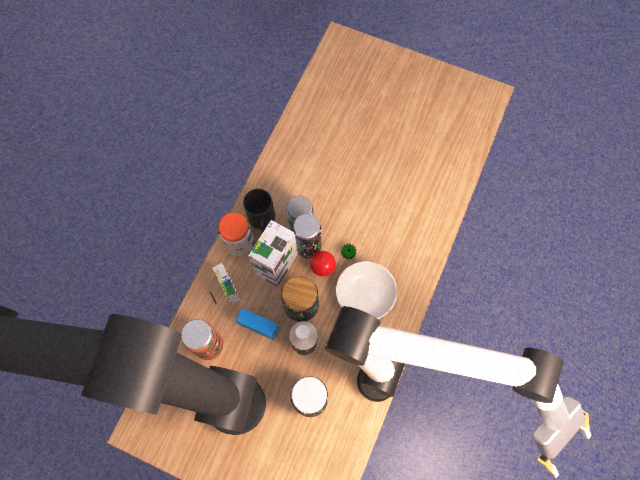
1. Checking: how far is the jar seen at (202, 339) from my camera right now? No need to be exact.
I'd estimate 1.3m.
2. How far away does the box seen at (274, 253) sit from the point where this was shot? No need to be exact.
It's about 1.3m away.
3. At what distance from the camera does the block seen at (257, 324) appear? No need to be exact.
Maybe 1.4m.
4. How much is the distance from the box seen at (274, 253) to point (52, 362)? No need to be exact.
Close to 0.6m.
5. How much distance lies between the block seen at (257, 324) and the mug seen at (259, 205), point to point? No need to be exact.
About 0.3m apart.
